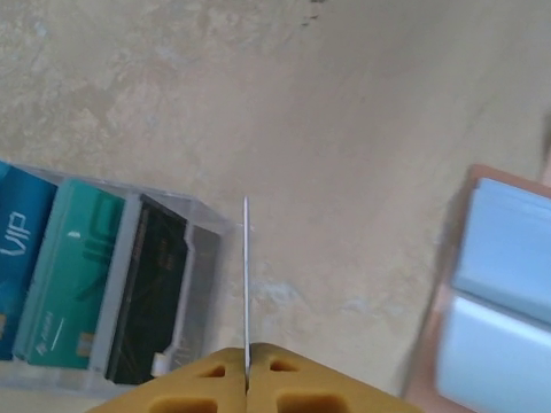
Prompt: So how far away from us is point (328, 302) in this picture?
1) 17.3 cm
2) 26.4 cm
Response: 2

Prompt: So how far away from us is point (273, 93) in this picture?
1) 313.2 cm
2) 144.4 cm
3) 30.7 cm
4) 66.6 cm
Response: 3

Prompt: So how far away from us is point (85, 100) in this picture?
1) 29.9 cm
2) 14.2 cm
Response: 1

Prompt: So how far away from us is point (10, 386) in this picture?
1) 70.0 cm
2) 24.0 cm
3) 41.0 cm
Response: 2

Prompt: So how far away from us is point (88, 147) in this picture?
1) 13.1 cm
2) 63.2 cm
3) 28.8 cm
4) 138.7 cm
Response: 3

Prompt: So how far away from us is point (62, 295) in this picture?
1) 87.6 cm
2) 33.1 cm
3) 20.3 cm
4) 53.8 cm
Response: 3

